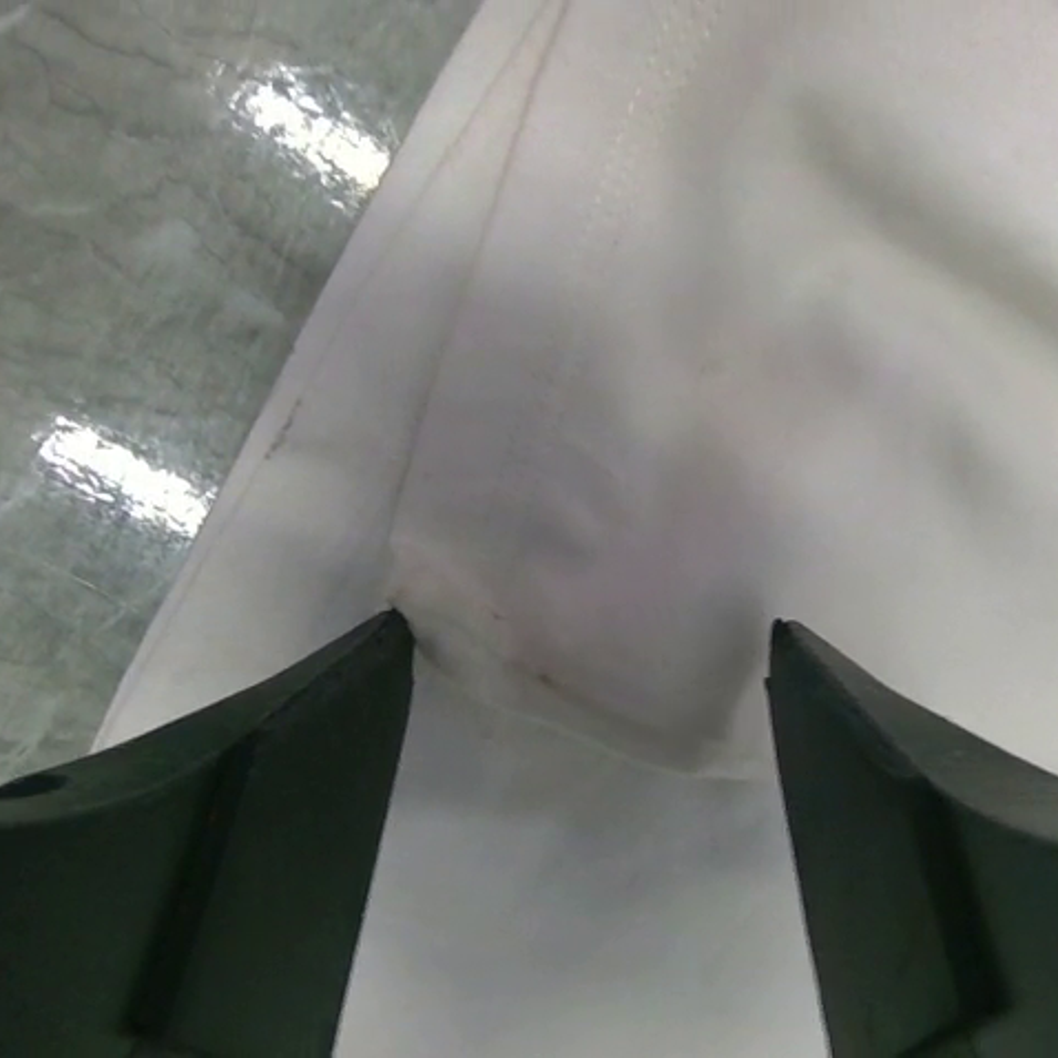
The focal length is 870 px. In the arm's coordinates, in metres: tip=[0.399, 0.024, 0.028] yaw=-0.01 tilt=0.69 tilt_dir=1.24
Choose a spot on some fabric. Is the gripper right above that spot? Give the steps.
Fabric: pixel (859, 317)
Where the gripper would land: (573, 610)
Error right in the picture ≈ 0.052 m
Error up in the picture ≈ 0.054 m
Picture right, in the arm's axes = (cos(yaw), sin(yaw)) = (cos(-0.01), sin(-0.01)) = (1.000, -0.010)
Picture up, in the arm's axes = (-sin(yaw), cos(yaw)) = (0.010, 1.000)
Move = error right × picture right + error up × picture up = 0.052 × (1.000, -0.010) + 0.054 × (0.010, 1.000) = (0.053, 0.053) m
New position = tip + move = (0.399, 0.024) + (0.053, 0.053) = (0.452, 0.077) m
Length of the move = √(0.053² + 0.053²) = 0.075 m
Lined up (within 0.02 m)? 0.075 ≥ 0.02, so no
